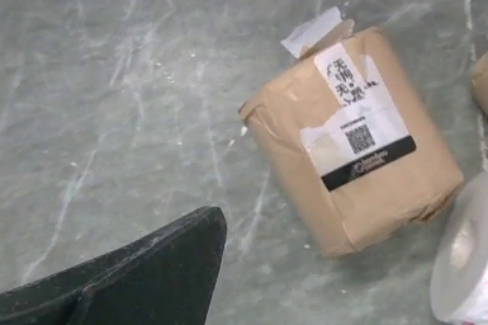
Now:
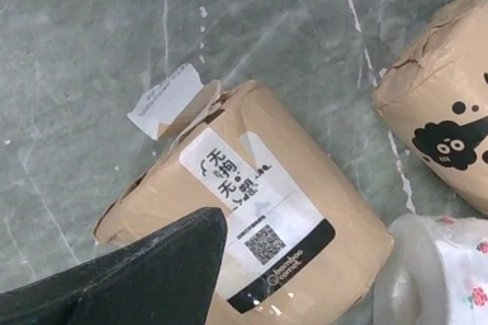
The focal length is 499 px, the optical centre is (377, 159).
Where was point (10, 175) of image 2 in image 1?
[188, 79]
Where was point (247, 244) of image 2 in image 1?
[347, 134]
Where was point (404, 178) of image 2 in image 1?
[485, 158]
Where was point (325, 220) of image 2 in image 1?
[410, 136]
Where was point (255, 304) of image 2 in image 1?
[341, 184]
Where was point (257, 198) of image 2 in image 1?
[363, 103]
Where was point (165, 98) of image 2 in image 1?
[311, 29]
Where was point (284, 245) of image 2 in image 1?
[374, 144]
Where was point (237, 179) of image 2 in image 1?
[351, 85]
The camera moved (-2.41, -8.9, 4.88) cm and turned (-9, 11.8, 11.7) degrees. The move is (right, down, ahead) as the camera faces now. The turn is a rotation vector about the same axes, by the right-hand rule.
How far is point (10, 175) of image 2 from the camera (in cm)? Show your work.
Same point in image 1: (188, 79)
Lens distortion: too large to triangulate
Depth ≈ 28.4 cm
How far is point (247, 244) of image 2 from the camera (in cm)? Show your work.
Same point in image 1: (347, 134)
Lens distortion: small
With the camera's turn undone = (347, 134) rotated by (9, -11.8, -11.7) degrees = (227, 70)
Shift in y = 70 − 244 = -174 px
Pixels from centre = 70 − 159 = -89 px
Depth = (focal length × move down − pixels from centre × move ahead) / shift = (499 × (-8.9) − (-89) × 4.88) / (-174) = (-4441.1 − (-434.32)) / (-174) = -4006.78 / (-174) = 23.0 cm
